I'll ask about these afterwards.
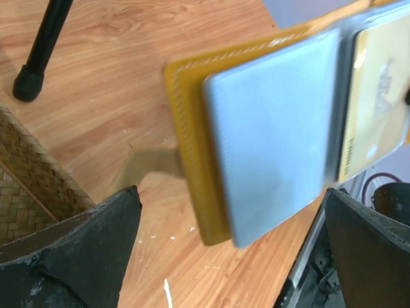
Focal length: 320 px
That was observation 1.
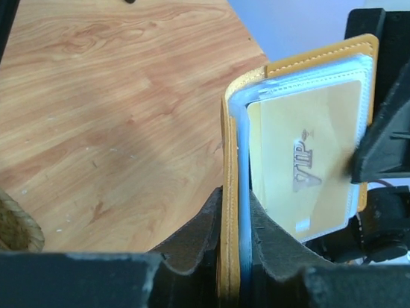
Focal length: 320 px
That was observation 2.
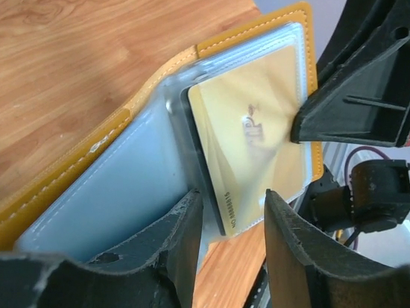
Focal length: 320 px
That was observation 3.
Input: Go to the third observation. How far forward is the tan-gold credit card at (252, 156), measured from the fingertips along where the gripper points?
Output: 0.4 in.
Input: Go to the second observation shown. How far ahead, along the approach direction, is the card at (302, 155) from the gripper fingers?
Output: 0.6 in.
